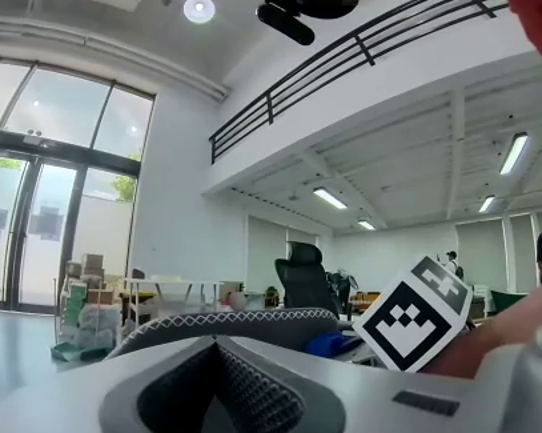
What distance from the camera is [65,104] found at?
214.2 cm

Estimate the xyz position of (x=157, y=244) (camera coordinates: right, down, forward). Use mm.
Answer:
(-1804, 440, 2862)

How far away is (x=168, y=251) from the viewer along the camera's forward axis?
2979 mm

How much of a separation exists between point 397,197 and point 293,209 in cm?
256.8

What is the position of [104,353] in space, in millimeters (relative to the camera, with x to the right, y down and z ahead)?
(-1445, 1273, 1161)

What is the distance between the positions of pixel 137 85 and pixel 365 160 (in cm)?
445.8

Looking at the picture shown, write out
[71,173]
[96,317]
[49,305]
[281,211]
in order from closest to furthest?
[96,317], [49,305], [71,173], [281,211]

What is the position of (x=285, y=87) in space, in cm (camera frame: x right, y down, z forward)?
(31.3, -200.4, 298.1)

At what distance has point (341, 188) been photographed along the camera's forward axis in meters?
4.112

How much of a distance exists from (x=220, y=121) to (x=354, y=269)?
620.3 centimetres

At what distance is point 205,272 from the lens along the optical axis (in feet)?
11.306

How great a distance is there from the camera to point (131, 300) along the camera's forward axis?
184.4 cm

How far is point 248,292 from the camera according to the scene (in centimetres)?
371.8

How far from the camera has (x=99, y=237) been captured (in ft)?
7.693

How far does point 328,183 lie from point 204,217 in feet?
8.073

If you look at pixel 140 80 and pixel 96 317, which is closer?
pixel 96 317

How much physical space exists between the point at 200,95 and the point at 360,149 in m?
3.464

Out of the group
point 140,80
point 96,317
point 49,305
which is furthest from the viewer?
point 140,80

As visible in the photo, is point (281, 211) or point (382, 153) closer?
point (382, 153)

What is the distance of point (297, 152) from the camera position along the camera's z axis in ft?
8.814

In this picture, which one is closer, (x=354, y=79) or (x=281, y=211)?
(x=354, y=79)

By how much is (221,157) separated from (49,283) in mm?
3604

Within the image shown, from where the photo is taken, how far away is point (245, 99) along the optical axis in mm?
3676
